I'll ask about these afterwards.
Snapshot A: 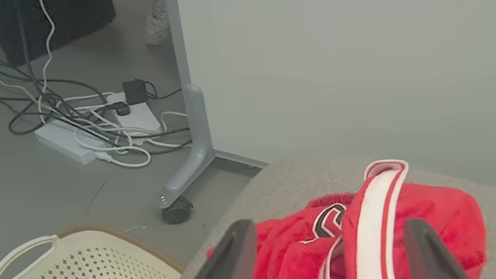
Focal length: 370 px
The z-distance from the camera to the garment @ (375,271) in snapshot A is 196 millimeters.
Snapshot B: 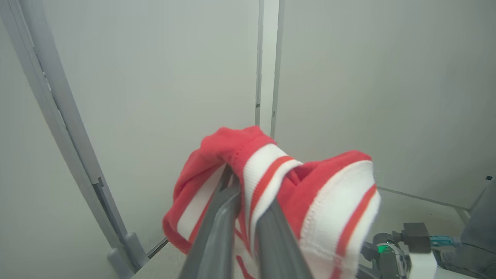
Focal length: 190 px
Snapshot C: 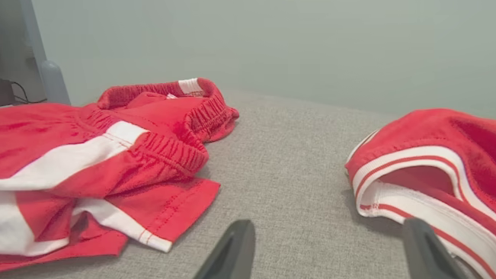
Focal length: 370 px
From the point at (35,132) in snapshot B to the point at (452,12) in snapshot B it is 1064 millimeters.
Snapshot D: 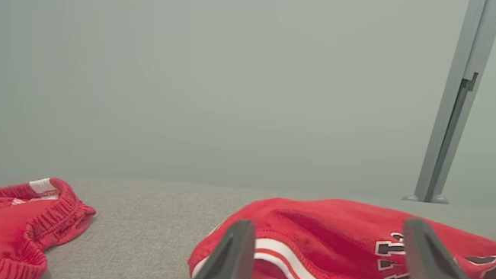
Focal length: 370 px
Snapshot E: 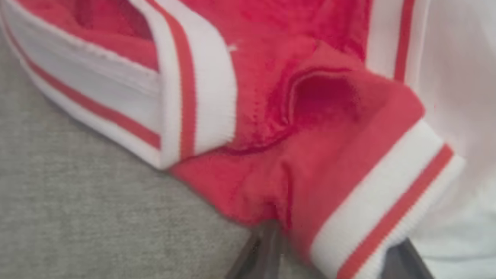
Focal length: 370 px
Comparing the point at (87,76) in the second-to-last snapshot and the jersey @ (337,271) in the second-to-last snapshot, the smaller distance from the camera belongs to the jersey @ (337,271) in the second-to-last snapshot.
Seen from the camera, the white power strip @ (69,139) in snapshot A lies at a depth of 1175 millimeters.
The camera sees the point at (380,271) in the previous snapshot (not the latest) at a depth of 247 millimeters.
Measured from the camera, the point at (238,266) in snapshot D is 85 millimeters away.
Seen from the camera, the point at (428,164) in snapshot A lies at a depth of 681 millimeters.
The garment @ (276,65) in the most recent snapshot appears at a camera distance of 104 millimeters.
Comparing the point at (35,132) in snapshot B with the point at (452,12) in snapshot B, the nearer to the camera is the point at (35,132) in snapshot B.
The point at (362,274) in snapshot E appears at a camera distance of 86 millimeters.
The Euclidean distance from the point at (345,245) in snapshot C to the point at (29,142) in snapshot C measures 196 millimeters.
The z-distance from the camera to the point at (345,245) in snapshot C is 206 millimeters.
